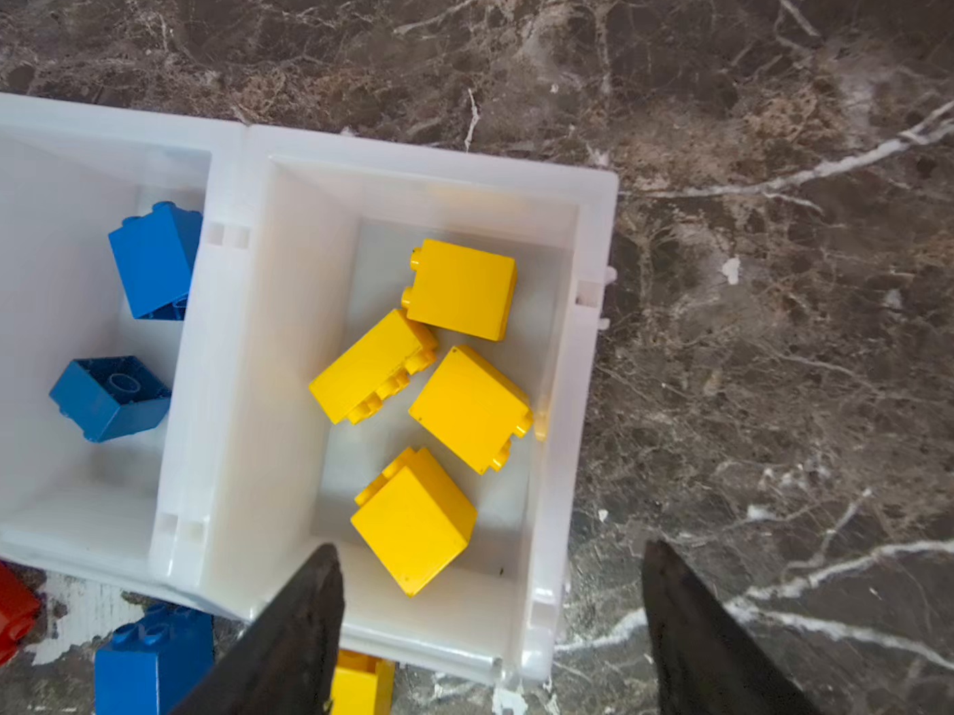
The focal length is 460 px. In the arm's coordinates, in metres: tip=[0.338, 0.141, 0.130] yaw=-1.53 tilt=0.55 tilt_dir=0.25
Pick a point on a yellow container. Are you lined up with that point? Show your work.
Yellow container: pixel (427, 188)
Where the gripper would land: (513, 455)
Error right in the picture ≈ -0.025 m
Error up in the picture ≈ 0.091 m
Picture right, in the arm's axes = (cos(yaw), sin(yaw)) = (cos(-1.53), sin(-1.53)) = (0.041, -0.999)
Picture up, in the arm's axes = (-sin(yaw), cos(yaw)) = (0.999, 0.041)
Move = error right × picture right + error up × picture up = -0.025 × (0.041, -0.999) + 0.091 × (0.999, 0.041) = (0.090, 0.029) m
Goal = tip + move = (0.338, 0.141) + (0.090, 0.029) = (0.428, 0.170) m
Distance to move = √(0.090² + 0.029²) = 0.095 m
Lined up (within 0.02 m)? 0.095 ≥ 0.02, so no
